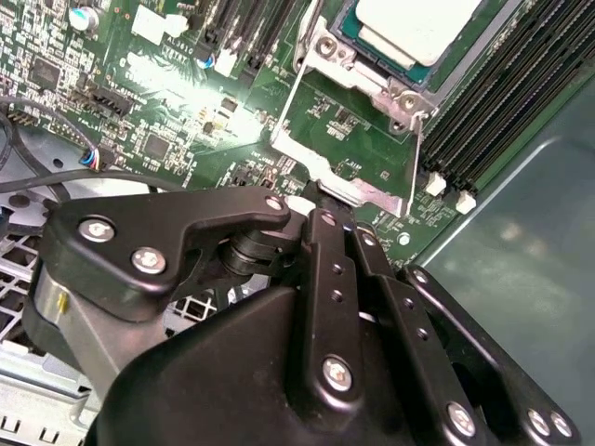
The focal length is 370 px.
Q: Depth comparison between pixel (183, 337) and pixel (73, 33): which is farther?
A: pixel (73, 33)
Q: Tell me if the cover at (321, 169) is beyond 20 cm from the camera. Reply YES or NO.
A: NO.
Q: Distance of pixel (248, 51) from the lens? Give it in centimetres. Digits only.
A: 16.0
